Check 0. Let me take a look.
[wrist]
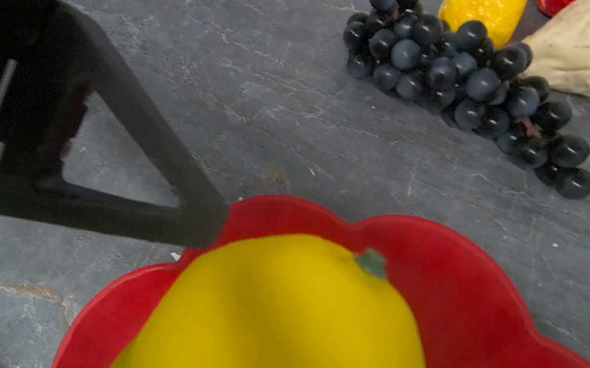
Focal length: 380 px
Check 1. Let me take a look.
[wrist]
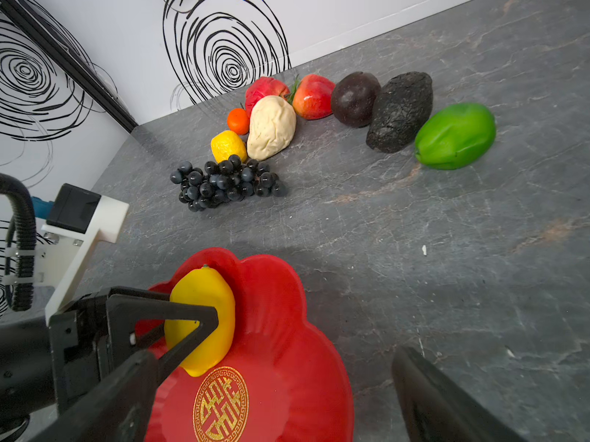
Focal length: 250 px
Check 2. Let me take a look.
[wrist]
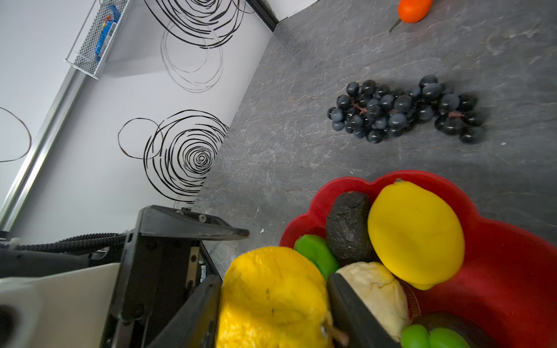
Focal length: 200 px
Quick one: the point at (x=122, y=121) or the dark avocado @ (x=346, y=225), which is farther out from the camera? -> point at (x=122, y=121)
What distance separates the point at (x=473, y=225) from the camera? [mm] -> 154
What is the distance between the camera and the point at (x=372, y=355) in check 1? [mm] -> 201
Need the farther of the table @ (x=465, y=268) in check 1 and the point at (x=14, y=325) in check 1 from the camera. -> table @ (x=465, y=268) in check 1
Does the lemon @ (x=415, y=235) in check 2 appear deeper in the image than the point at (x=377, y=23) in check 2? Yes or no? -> No.
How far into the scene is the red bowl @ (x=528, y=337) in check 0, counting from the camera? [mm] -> 186
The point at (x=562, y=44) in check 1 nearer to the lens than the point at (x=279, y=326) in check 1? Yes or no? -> No.
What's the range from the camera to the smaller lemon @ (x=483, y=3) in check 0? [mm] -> 292
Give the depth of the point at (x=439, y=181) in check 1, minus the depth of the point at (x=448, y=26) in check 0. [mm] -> -50
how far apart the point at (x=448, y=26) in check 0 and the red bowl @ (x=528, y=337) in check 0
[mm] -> 213
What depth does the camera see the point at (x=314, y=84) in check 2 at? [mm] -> 429
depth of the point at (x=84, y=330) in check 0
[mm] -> 163
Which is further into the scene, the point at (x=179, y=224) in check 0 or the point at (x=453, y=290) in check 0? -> point at (x=453, y=290) in check 0
